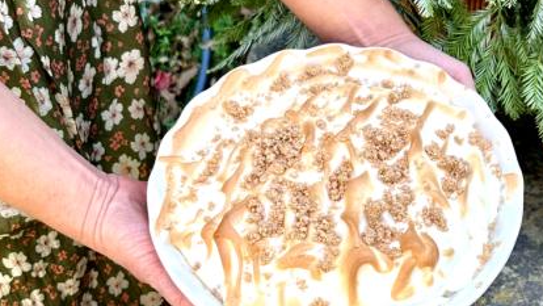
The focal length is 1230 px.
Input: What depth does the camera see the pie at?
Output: 0.925 m.
